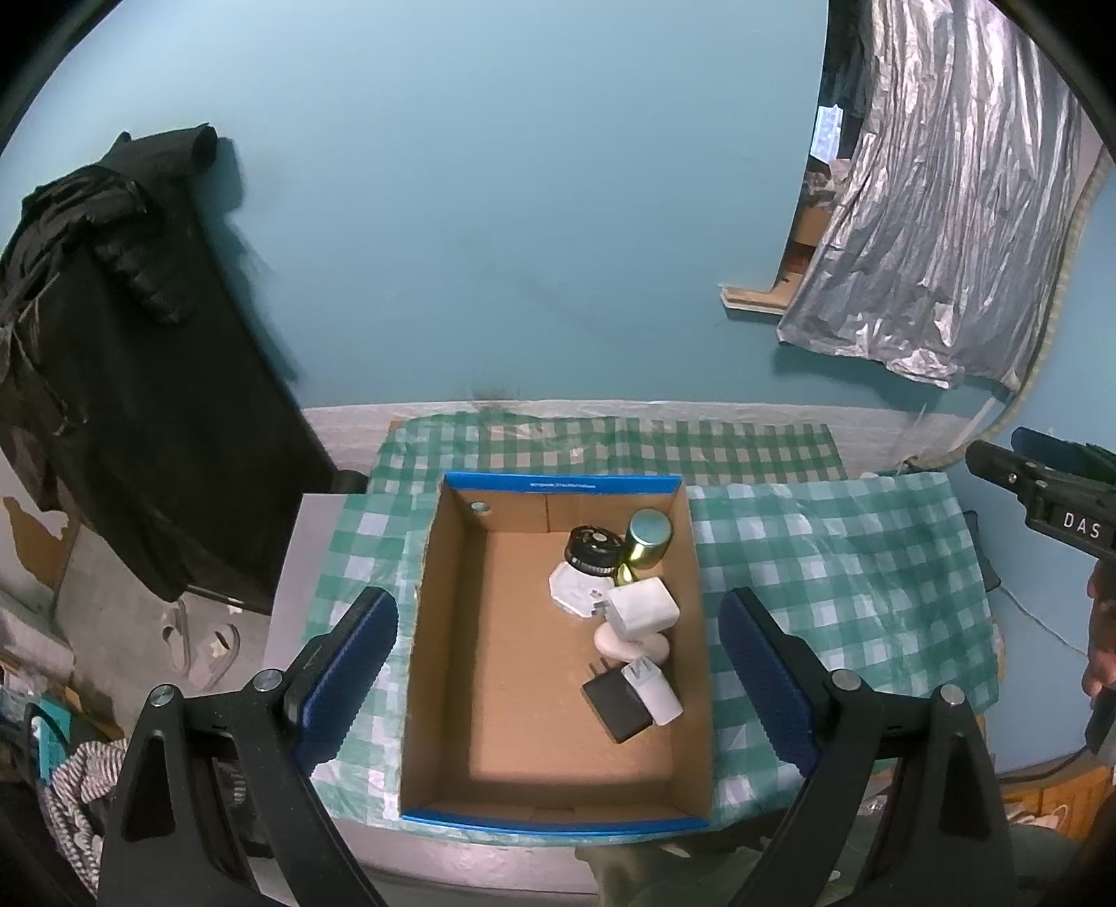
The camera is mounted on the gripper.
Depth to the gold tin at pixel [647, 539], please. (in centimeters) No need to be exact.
40 cm from the camera.
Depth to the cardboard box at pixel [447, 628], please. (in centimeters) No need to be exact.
38 cm from the camera.
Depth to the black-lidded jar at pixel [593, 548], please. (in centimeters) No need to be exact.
41 cm from the camera.
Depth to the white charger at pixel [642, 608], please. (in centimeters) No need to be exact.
37 cm from the camera.
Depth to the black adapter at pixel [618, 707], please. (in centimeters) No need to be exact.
33 cm from the camera.
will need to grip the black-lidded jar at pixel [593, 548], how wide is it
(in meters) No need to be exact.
0.06 m, roughly.
